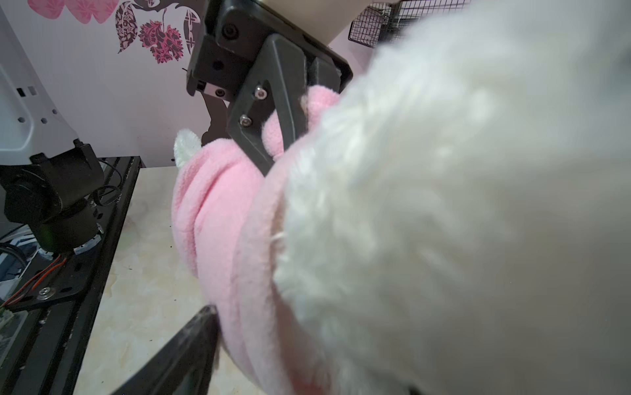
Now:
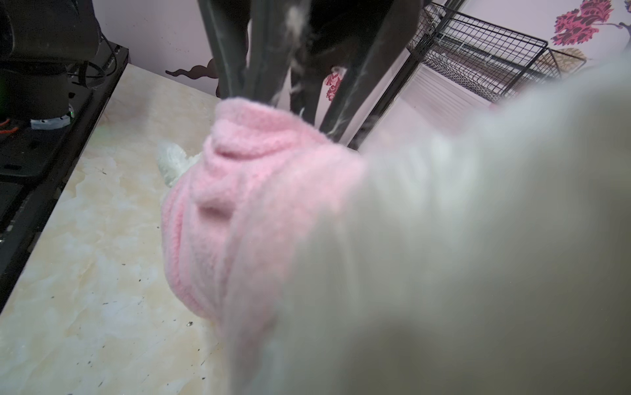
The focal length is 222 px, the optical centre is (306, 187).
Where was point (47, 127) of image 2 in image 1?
[85, 249]
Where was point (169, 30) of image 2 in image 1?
[164, 129]
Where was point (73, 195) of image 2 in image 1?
[110, 295]
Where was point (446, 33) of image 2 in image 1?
[401, 15]
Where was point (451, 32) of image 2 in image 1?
[404, 12]
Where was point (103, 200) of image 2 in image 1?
[131, 292]
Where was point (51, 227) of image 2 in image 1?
[96, 327]
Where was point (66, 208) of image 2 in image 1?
[106, 307]
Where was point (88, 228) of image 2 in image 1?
[123, 318]
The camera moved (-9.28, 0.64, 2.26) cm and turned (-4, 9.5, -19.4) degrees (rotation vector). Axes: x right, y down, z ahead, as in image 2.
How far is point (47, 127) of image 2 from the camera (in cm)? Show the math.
In image 1: (85, 249)
Lens distortion: small
Without the rotation = (85, 249) rotated by (4, -9.5, 19.4) degrees = (-10, 145)
Parallax in x = -10 - 47 = -57 px
Pixels from centre = -10 - 306 = -316 px
Depth = (focal length * move right - pixels from centre * move ahead) / parallax = (222 * (-9.28) - (-316) * 2.26) / (-57) = (-2060.16 - (-714.16)) / (-57) = -1346 / (-57) = 23.6 cm
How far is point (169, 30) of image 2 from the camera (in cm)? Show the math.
In image 1: (164, 129)
Lens distortion: small, but non-square pixels can throw off triangulation
Estimated depth ~ 49.5 cm
